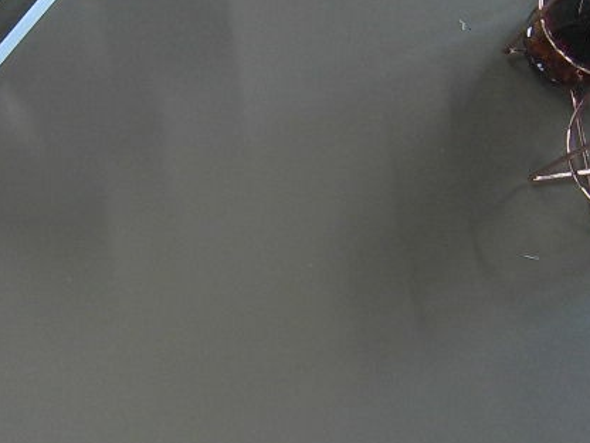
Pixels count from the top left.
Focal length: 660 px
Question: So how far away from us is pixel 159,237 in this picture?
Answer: 42.3 cm

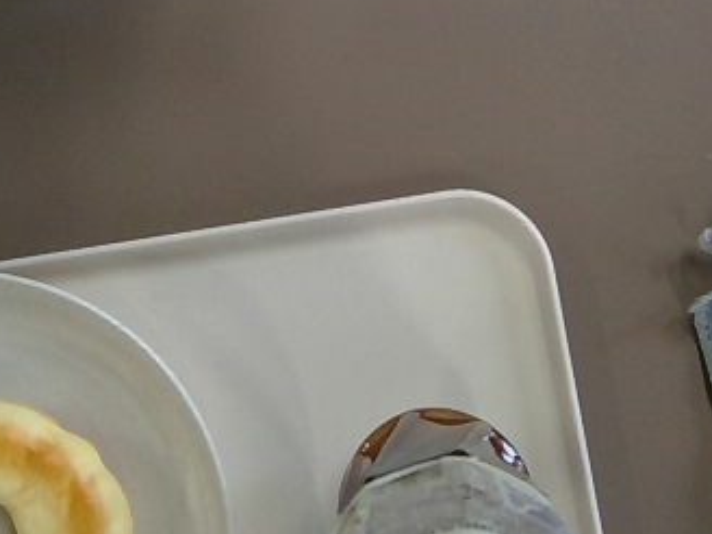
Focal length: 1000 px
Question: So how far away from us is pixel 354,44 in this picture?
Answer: 38.7 cm

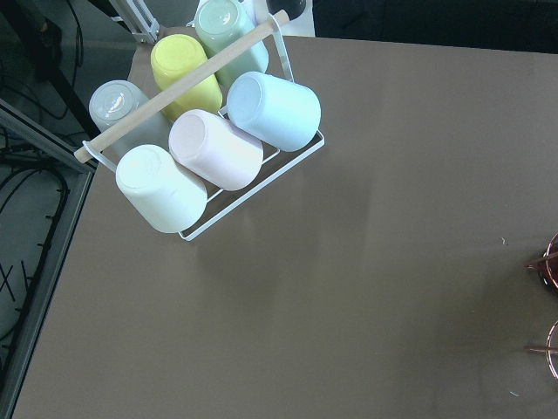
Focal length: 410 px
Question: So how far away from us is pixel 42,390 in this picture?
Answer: 50.6 cm

